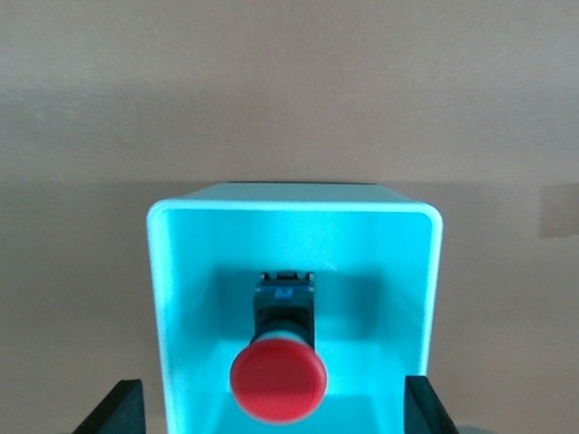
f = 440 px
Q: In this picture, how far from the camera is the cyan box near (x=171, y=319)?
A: It's 17.7 centimetres away.
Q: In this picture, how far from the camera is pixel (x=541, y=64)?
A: It's 20.8 centimetres away.
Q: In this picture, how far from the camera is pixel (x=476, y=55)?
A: It's 20.9 centimetres away.
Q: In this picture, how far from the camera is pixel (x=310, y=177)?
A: It's 22.8 centimetres away.
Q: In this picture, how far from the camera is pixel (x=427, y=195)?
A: It's 22.8 centimetres away.
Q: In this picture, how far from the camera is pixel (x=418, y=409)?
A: It's 12.8 centimetres away.
